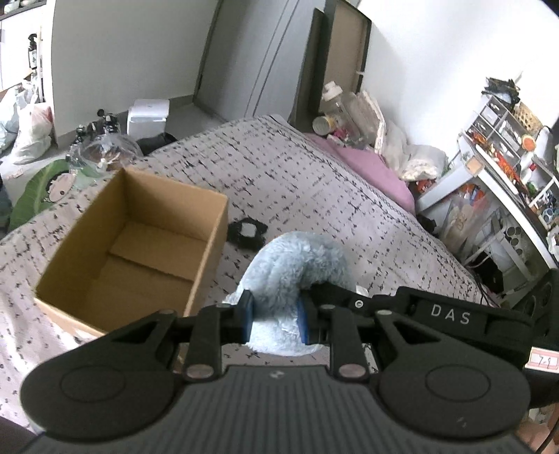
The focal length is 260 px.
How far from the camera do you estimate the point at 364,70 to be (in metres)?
0.863

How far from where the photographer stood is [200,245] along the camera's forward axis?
351 mm

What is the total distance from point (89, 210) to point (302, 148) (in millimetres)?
471

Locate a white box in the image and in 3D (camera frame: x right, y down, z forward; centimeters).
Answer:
[146, 115], at (-61.8, -56.3, 104.4)

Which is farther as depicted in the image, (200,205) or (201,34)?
(201,34)

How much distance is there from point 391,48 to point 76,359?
1.141 m

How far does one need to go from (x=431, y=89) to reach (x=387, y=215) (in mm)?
635

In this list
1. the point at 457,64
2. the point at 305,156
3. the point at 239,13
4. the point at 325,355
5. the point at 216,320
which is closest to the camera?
the point at 216,320

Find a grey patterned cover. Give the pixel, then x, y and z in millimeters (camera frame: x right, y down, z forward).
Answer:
[297, 181], at (43, -104, 512)

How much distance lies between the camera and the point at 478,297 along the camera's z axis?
479 mm

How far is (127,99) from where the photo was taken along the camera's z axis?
1089 mm

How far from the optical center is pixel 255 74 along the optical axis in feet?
3.805

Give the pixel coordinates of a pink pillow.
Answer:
(366, 168)

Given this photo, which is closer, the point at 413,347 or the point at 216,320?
the point at 413,347

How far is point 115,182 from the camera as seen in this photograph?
0.278 metres

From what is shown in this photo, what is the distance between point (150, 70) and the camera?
3.485 feet

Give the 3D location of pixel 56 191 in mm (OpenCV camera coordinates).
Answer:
(-905, -172, 774)

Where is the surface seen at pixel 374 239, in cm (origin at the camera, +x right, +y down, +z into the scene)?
(19.2, 1.3, 48.2)

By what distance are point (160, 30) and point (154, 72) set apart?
0.831 ft

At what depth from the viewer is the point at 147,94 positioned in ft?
3.824
